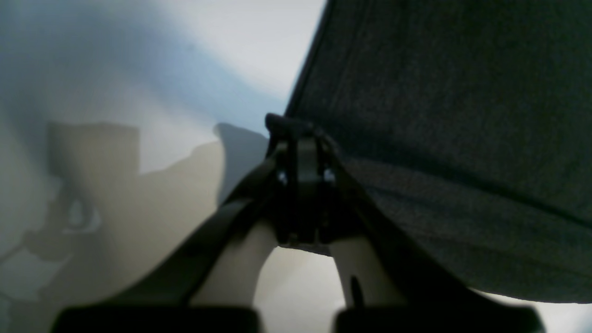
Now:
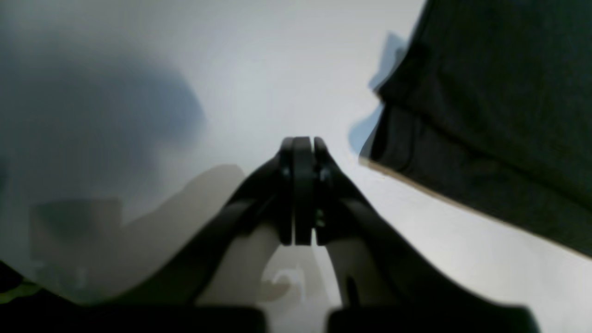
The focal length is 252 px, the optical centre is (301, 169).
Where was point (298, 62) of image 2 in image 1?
[147, 138]
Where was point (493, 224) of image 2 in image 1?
hidden
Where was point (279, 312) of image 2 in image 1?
out of view
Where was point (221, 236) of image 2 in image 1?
on the gripper
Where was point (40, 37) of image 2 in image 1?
out of view
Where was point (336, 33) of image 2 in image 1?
[191, 97]
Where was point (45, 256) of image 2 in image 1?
out of view
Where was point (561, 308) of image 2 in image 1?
out of view
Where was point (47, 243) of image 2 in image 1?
out of view
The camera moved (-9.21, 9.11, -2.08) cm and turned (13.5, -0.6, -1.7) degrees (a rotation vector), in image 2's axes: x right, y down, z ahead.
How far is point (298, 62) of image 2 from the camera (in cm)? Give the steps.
Same point in image 1: (147, 138)
Lens distortion: small
Corrected for the turn = (147, 138) rotated by (-13.5, 0.6, 1.7) degrees = (151, 193)
Parallax in x = 151 - 298 = -147 px
Pixels from centre = 151 - 301 = -150 px
Depth = (focal length * move right - pixels from centre * move ahead) / parallax = (252 * (-9.21) - (-150) * (-2.08)) / (-147) = (-2320.92 - 312) / (-147) = -2632.92 / (-147) = 17.9 cm
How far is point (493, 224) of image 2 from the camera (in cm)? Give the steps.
Same point in image 1: hidden, so can't triangulate
Depth ~ 19.9 cm
